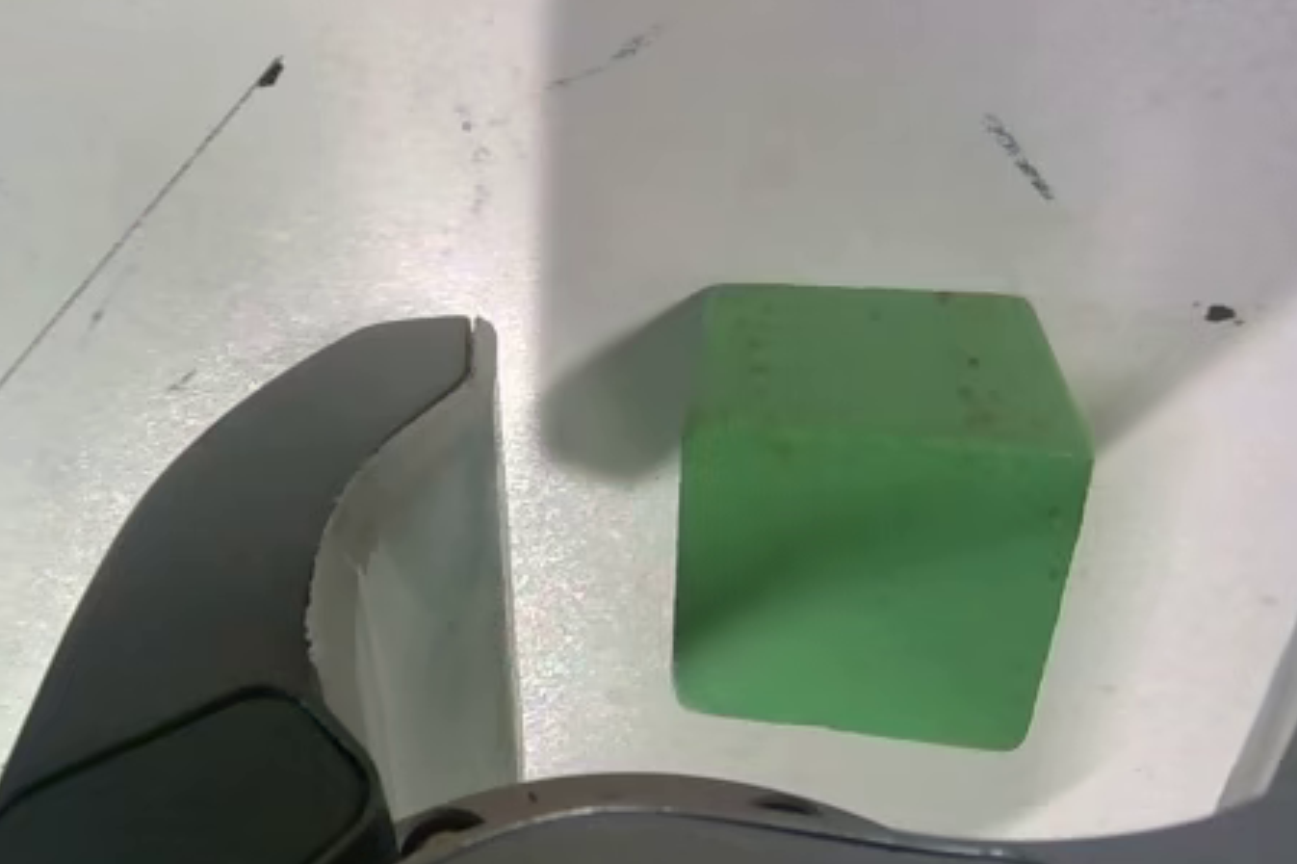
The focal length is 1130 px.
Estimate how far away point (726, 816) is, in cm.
6.1
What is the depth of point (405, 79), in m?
0.15
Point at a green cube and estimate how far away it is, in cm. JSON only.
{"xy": [876, 515], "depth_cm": 11.1}
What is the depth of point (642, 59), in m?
0.14
